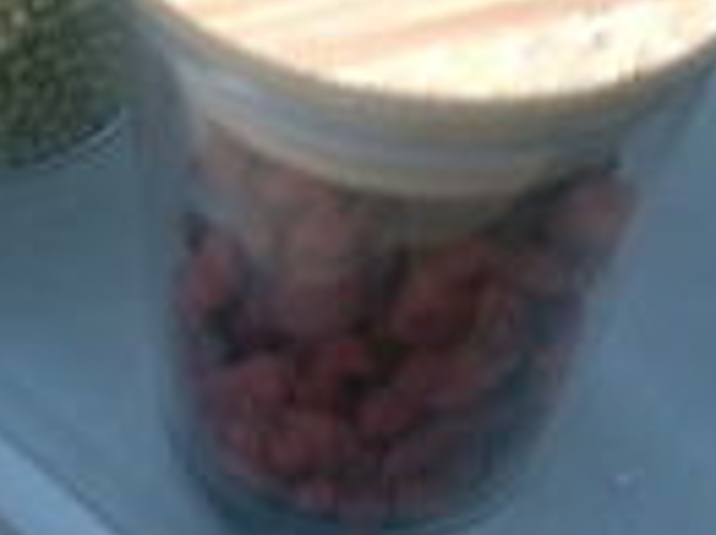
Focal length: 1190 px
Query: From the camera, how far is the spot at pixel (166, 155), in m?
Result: 0.128
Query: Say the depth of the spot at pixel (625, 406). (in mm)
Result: 183
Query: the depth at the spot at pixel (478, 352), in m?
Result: 0.135
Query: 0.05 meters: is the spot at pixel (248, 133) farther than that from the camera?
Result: Yes
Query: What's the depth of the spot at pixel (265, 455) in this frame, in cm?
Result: 15.5
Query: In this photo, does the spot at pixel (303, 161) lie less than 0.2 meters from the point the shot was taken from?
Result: Yes
